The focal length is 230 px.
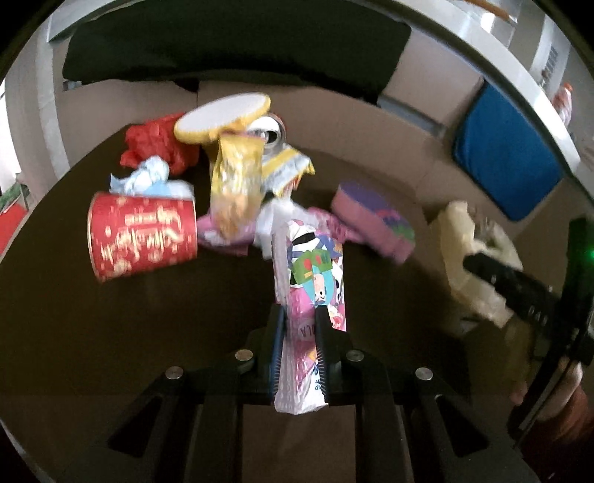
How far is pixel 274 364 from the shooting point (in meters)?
0.073

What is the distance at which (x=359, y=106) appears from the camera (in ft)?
0.976

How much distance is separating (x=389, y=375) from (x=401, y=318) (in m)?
0.152

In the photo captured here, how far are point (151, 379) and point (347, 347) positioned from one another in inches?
5.37

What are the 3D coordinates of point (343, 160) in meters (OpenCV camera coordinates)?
(0.079, -0.158, 0.370)

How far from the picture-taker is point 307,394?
0.325 ft

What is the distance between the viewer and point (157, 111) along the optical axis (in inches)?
12.30

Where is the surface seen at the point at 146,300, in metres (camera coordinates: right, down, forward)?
(-0.120, 0.040, 0.149)

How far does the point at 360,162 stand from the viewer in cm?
37.4

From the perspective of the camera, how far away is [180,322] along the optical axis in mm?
149

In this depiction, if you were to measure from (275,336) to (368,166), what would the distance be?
372 millimetres

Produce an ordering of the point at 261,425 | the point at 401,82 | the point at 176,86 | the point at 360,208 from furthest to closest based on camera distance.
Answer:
the point at 176,86, the point at 401,82, the point at 360,208, the point at 261,425

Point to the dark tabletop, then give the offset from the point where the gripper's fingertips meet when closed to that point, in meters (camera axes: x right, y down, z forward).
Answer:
(111, 334), offset (-0.143, 0.030, -0.008)

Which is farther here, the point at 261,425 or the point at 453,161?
the point at 453,161

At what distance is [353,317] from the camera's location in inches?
7.47

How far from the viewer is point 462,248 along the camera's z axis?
28.6 centimetres

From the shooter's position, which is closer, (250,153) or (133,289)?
(133,289)

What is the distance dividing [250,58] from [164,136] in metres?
0.170
